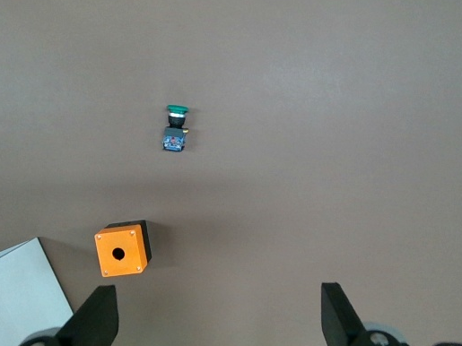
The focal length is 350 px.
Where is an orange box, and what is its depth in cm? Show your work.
Location: (124, 247)
Opposite edges: (119, 223), (127, 274)
Span in the image = sqrt((127 - 119)^2 + (274 - 223)^2) = 52 px
Actual span: about 8.9 cm
Depth = focal length * actual span / span in the image = 350 * 8.9 / 52 = 59.9 cm
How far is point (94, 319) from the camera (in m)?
0.13
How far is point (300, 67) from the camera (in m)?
0.61
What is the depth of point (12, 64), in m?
0.62
